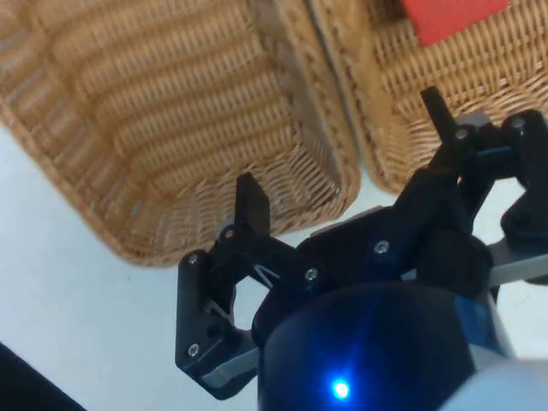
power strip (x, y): Power strip not visible
